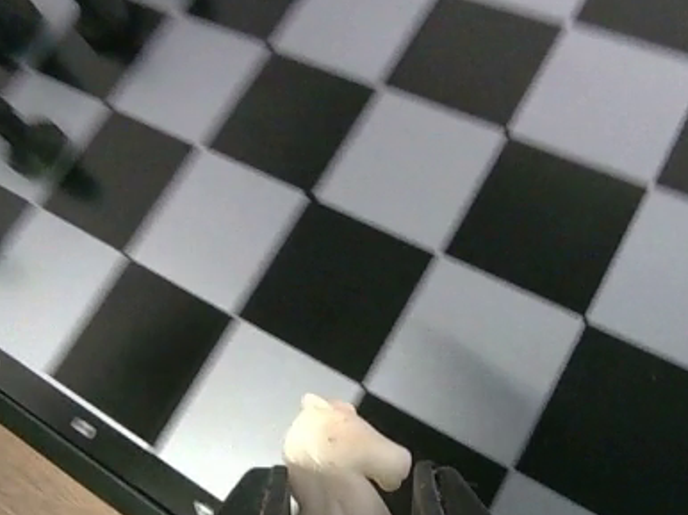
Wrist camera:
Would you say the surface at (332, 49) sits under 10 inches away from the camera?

yep

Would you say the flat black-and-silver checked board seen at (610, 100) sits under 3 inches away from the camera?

nope

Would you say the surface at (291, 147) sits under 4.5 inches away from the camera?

nope

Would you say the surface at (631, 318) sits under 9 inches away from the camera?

yep

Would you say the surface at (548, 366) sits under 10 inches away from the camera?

yep

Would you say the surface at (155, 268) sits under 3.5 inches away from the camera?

nope

